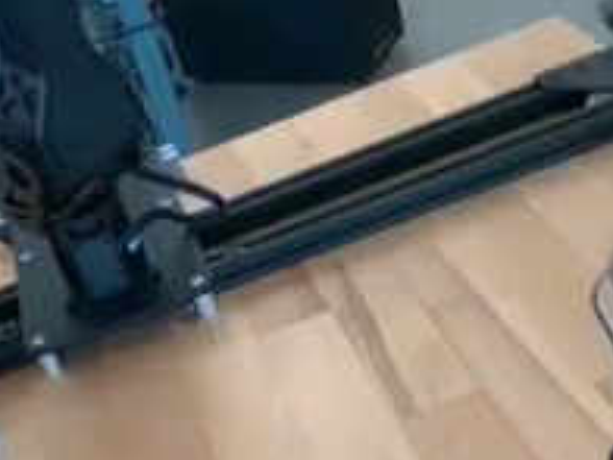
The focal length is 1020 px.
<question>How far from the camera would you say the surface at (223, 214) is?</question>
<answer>Depth: 693 mm.</answer>
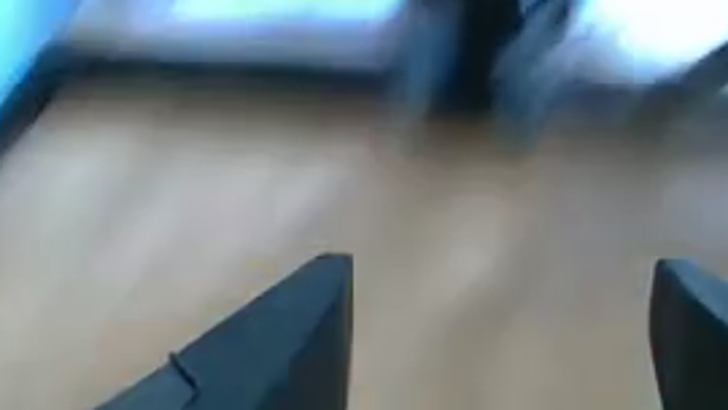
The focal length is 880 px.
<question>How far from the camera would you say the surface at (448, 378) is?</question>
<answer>Depth: 521 mm.</answer>
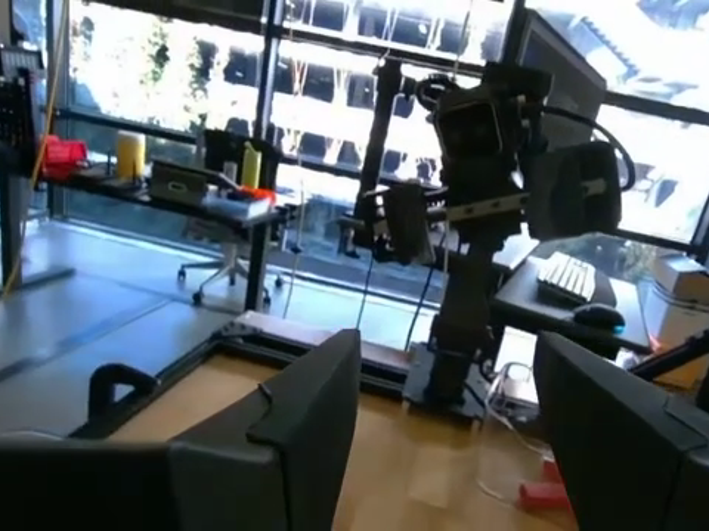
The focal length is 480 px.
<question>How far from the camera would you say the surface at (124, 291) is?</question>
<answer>Depth: 2951 mm.</answer>
